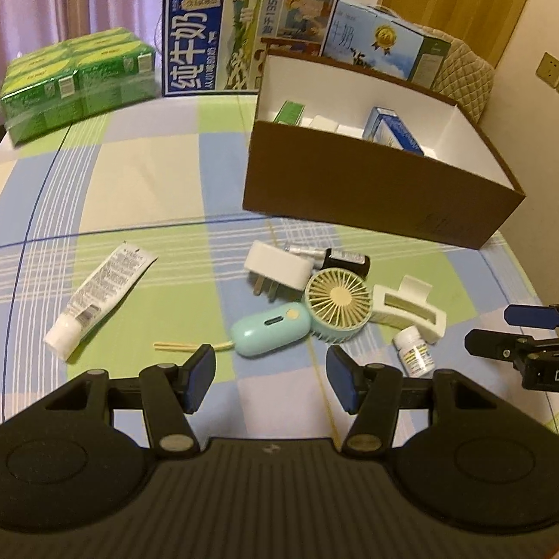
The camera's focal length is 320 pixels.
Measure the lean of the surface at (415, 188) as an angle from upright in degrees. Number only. 1
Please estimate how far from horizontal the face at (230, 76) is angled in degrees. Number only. 89
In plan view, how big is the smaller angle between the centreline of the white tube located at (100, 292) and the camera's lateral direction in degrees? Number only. 67
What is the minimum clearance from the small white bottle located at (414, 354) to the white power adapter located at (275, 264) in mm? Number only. 100
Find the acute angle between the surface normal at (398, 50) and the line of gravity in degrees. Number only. 89
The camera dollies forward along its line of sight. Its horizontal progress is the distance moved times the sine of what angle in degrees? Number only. 34
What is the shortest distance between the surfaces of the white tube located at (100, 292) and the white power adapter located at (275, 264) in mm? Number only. 93
